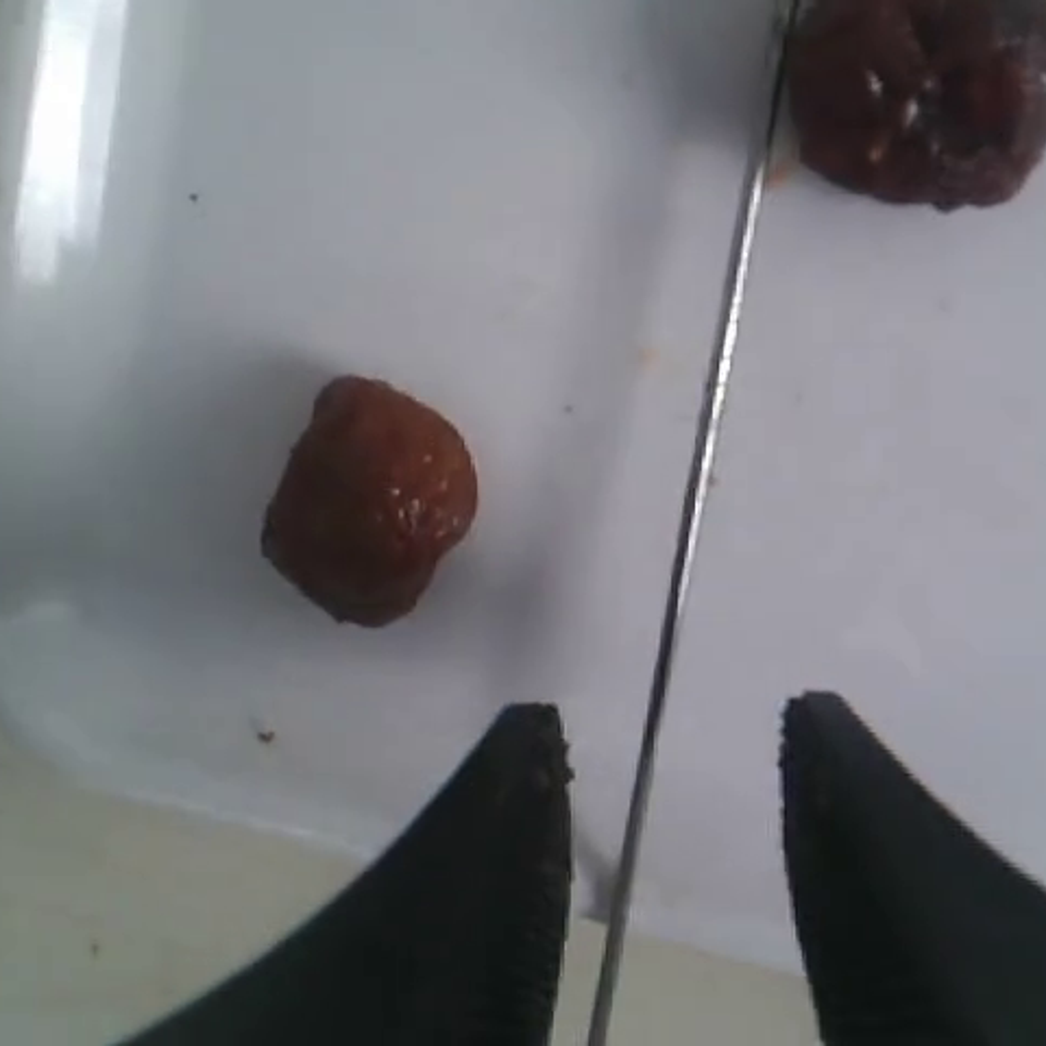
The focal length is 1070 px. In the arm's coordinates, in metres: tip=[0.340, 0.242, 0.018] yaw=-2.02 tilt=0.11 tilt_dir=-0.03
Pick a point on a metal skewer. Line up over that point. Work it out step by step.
Metal skewer: pixel (755, 184)
Where the gripper would land: (674, 665)
Error right in the picture ≈ 0.009 m
Error up in the picture ≈ 0.065 m
Picture right, in the arm's axes = (cos(yaw), sin(yaw)) = (cos(-2.02), sin(-2.02)) = (-0.434, -0.901)
Picture up, in the arm's axes = (-sin(yaw), cos(yaw)) = (0.901, -0.434)
Move = error right × picture right + error up × picture up = 0.009 × (-0.434, -0.901) + 0.065 × (0.901, -0.434) = (0.055, -0.036) m
Target = tip + move = (0.340, 0.242) + (0.055, -0.036) = (0.395, 0.206) m
Length of the move = √(0.055² + (-0.036)²) = 0.066 m
Lined up to begin with (within 0.02 m)? 0.066 ≥ 0.02, so no
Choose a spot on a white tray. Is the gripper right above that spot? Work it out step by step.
White tray: pixel (1036, 506)
Where the gripper would land: (674, 665)
Error right in the picture ≈ 0.047 m
Error up in the picture ≈ 0.024 m
Picture right, in the arm's axes = (cos(yaw), sin(yaw)) = (cos(-2.02), sin(-2.02)) = (-0.434, -0.901)
Picture up, in the arm's axes = (-sin(yaw), cos(yaw)) = (0.901, -0.434)
Move = error right × picture right + error up × picture up = 0.047 × (-0.434, -0.901) + 0.024 × (0.901, -0.434) = (0.001, -0.053) m
Target = tip + move = (0.340, 0.242) + (0.001, -0.053) = (0.341, 0.189) m
Length of the move = √(0.001² + (-0.053)²) = 0.053 m
Lined up (within 0.02 m)? 0.053 ≥ 0.02, so no
